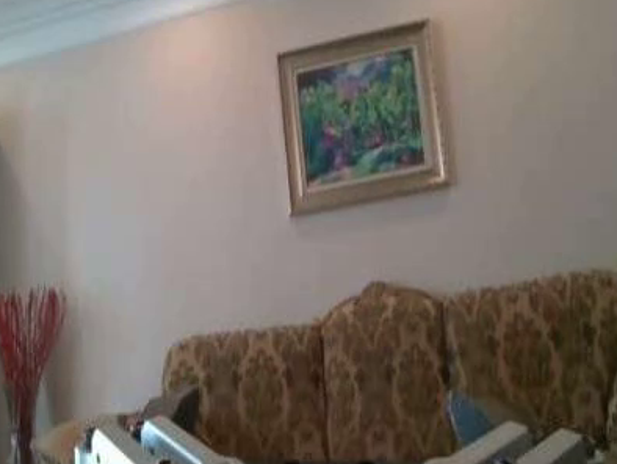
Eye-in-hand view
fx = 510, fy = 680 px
Q1. Find the distance between the framed painting and the camera. In cm, please.
A1. 261 centimetres

Q2. How wide does the framed painting measure? In cm, please.
A2. 79 centimetres

